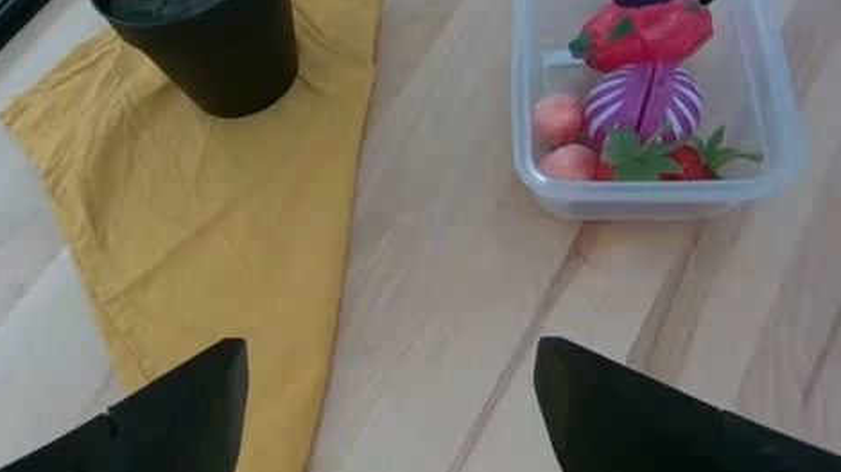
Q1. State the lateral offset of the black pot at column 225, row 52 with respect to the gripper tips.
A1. 79 millimeters to the left

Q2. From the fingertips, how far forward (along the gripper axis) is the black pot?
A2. 259 millimeters

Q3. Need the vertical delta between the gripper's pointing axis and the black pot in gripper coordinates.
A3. 58 millimeters up

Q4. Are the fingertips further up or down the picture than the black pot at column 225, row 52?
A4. down

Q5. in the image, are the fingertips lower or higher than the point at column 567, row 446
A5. higher

